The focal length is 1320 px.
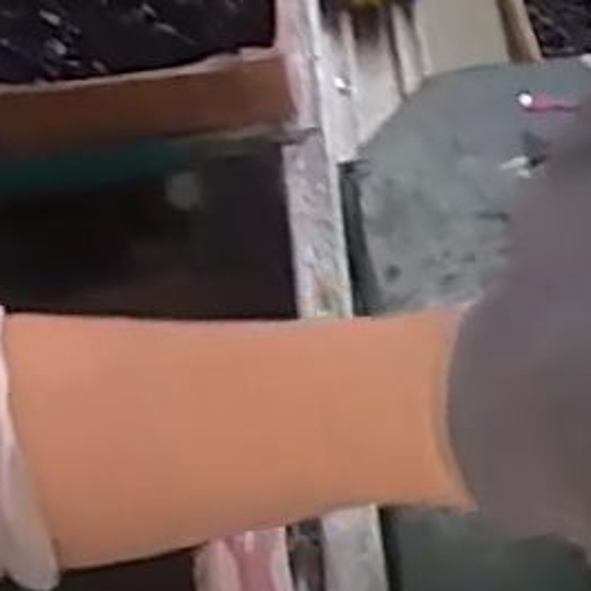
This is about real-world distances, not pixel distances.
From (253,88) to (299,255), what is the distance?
0.073m

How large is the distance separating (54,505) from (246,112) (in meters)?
0.197

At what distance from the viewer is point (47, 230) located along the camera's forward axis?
2.069 feet

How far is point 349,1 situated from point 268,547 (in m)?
0.291

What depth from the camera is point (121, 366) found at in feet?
1.415

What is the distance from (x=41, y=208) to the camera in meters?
0.618

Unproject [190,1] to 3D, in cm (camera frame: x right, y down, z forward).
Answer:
(-4.5, -12.6, 56.6)

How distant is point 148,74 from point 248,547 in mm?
192

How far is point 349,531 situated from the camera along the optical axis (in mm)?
489

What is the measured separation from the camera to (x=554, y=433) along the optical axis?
0.989 ft

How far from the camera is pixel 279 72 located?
550 millimetres

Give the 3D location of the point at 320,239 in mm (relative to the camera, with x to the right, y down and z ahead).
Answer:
(10, -24, 555)

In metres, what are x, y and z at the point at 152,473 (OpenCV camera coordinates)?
(-0.045, 0.056, 0.432)

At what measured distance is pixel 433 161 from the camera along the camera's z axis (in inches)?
21.69

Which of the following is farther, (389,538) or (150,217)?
(150,217)

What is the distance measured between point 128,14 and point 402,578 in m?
0.262

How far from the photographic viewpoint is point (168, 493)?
431mm

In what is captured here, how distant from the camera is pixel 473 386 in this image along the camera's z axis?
1.098 ft

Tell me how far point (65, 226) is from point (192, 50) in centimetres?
11.7
